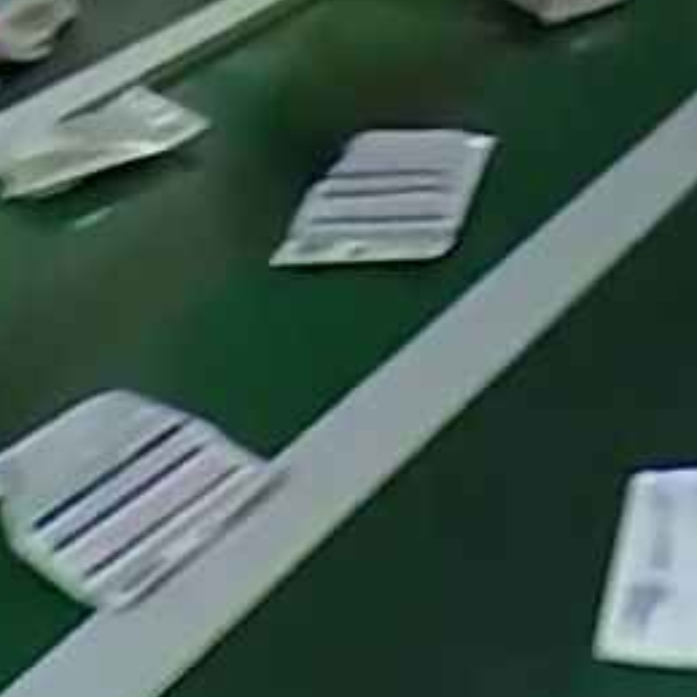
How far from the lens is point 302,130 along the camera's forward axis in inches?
56.33

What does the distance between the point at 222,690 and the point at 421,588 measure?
93mm

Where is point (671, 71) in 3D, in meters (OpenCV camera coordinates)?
(0.267, -0.228, 1.211)

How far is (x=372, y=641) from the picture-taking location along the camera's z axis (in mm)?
599

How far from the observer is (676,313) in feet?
2.287

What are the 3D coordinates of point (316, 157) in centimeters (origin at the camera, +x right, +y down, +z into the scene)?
(-3.2, -18.8, 146.0)

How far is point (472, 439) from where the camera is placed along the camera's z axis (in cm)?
65.4

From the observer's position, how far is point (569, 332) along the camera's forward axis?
68.8 centimetres

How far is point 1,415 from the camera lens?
997 millimetres

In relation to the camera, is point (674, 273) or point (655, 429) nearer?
point (655, 429)

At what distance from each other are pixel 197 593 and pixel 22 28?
61.5cm

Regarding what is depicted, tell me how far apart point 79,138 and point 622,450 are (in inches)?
17.97

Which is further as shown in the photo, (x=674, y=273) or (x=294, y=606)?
(x=674, y=273)

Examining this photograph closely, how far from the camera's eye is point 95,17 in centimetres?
127.2

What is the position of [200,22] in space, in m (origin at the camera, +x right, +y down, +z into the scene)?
(-0.121, -0.265, 1.201)

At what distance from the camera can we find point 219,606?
602 millimetres

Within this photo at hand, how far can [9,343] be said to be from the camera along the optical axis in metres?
0.972

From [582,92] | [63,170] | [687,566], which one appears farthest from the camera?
[582,92]

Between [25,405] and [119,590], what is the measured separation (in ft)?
1.363

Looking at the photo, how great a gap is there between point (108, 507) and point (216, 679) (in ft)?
0.340

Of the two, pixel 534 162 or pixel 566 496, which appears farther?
pixel 534 162

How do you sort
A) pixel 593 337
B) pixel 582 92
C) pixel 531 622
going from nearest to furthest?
pixel 531 622, pixel 593 337, pixel 582 92

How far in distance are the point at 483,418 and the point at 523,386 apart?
24mm
